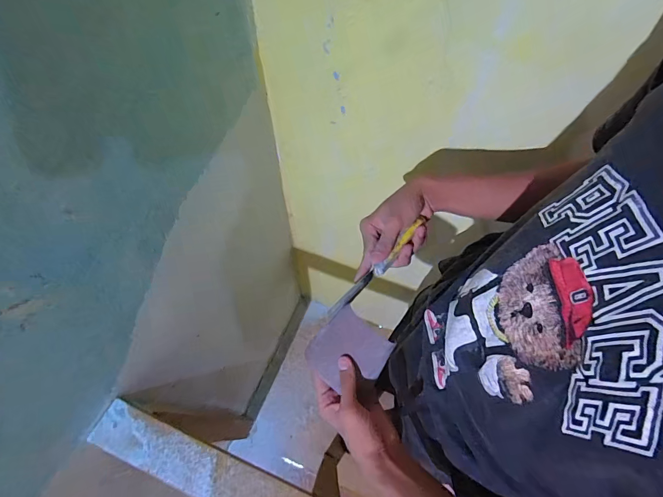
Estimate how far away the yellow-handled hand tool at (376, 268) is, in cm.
46.5
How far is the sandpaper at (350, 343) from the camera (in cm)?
45.2
